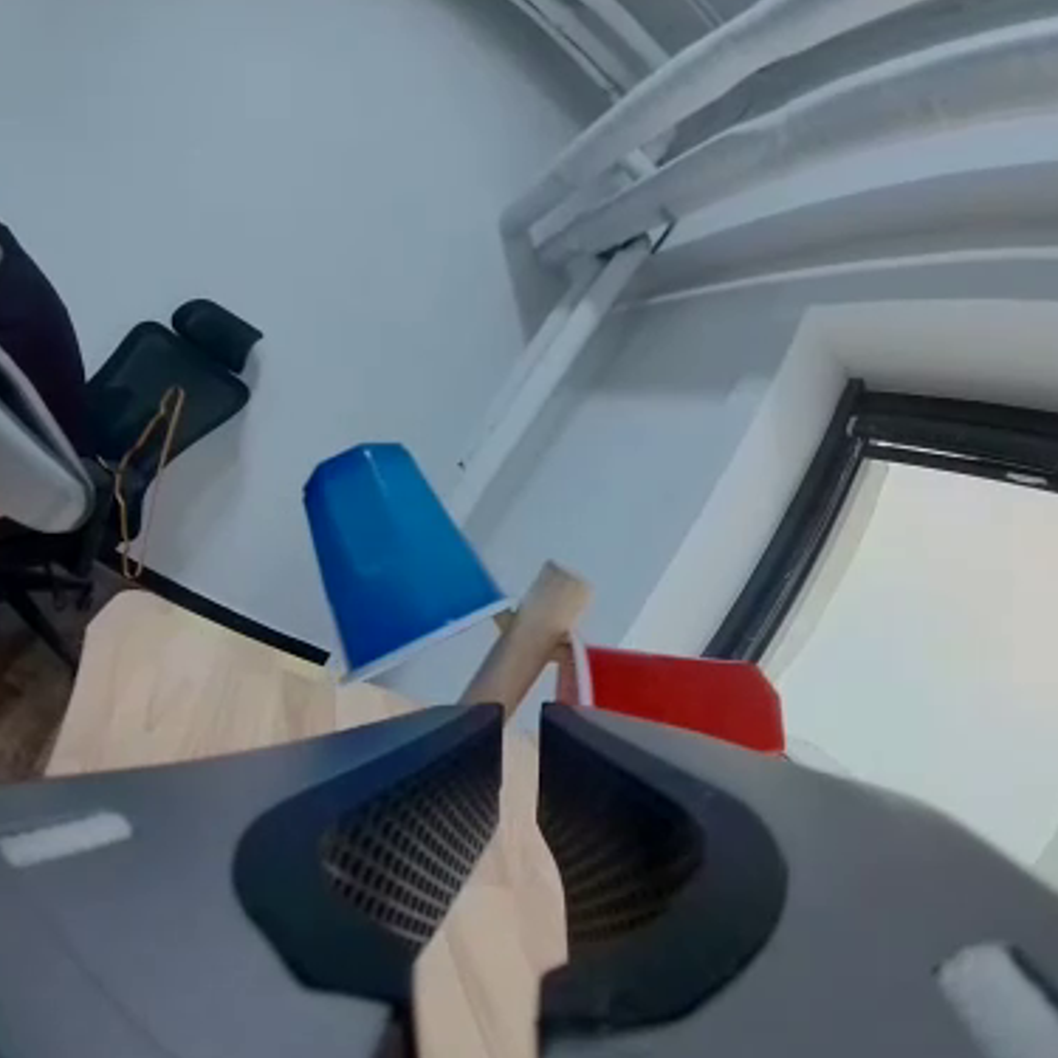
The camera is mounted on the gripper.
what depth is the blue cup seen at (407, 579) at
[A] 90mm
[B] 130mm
B
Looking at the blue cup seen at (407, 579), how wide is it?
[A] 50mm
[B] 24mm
A
